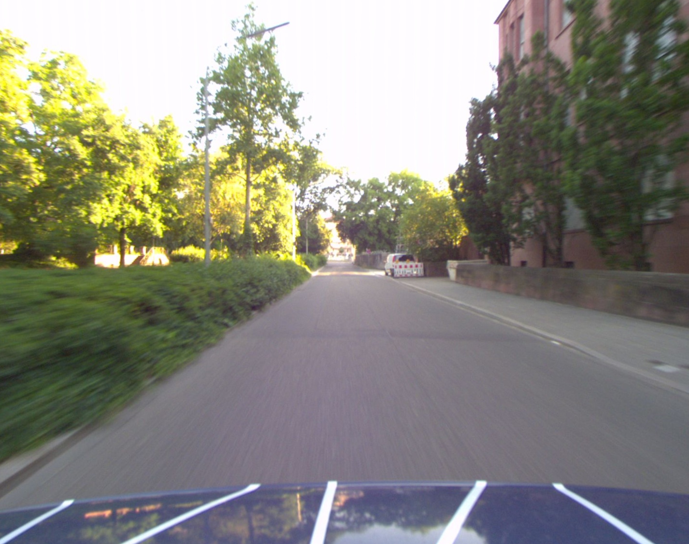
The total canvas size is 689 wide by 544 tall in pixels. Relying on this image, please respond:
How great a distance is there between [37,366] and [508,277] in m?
16.5

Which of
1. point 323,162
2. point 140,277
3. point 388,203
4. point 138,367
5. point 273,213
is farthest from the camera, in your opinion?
point 388,203

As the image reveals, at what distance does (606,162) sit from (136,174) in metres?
27.1

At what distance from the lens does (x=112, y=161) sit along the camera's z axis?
28503 millimetres

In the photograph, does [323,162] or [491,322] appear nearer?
[491,322]

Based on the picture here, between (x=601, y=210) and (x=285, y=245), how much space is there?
42.2m

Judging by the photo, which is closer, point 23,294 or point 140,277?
point 23,294

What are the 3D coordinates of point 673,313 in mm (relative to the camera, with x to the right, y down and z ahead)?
(6623, 826, 9124)

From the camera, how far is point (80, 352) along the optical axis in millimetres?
4555

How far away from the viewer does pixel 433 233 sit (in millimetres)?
31760

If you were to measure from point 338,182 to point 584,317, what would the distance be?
6142 cm

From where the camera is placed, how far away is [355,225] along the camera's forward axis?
3098 inches

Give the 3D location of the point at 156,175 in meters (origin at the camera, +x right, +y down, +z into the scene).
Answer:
(-13.86, -7.11, 31.68)

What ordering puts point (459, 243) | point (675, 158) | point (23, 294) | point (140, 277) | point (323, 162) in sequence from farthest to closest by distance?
1. point (323, 162)
2. point (459, 243)
3. point (675, 158)
4. point (140, 277)
5. point (23, 294)

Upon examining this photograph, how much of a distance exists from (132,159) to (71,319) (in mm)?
28031

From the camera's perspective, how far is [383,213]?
74.5 meters

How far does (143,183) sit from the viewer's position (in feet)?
101

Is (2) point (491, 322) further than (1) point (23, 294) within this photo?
Yes

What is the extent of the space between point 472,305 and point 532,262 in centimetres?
933

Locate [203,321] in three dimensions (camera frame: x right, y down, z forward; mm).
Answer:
(-2672, 909, 8184)

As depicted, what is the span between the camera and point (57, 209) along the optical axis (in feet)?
98.8

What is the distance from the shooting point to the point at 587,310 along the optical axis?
482 inches

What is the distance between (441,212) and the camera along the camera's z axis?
104 feet
